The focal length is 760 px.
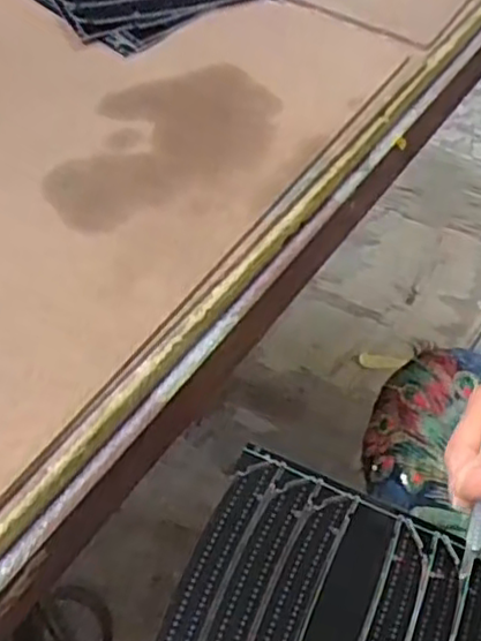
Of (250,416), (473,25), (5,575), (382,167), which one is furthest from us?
(250,416)

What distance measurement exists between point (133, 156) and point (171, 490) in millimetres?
518

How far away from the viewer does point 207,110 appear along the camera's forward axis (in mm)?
386

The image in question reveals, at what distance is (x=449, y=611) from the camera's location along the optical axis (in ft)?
0.914

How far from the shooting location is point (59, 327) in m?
0.303

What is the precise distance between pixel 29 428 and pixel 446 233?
0.862m

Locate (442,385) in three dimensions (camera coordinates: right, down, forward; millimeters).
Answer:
(150, 48, 550)

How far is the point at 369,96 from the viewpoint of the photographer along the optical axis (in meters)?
0.391

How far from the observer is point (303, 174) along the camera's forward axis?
0.359m

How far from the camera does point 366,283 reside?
39.00 inches

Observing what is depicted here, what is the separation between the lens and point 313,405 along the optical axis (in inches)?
34.40

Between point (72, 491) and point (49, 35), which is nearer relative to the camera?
point (72, 491)

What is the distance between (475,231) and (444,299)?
0.440ft

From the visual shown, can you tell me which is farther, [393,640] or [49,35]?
[49,35]

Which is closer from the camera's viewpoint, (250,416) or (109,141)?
(109,141)

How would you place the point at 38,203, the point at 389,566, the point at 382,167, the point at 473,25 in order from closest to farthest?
1. the point at 389,566
2. the point at 38,203
3. the point at 382,167
4. the point at 473,25

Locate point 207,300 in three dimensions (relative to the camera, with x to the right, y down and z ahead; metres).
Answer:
(-0.013, -0.007, 0.316)

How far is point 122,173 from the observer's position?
36.0cm

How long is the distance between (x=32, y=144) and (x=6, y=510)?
7.23 inches

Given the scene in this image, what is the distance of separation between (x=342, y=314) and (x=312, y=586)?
69.7cm

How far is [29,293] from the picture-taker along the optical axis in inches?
12.41

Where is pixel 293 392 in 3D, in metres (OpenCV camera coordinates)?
(0.063, 0.086, 0.893)

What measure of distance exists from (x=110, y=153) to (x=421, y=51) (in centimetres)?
17.8
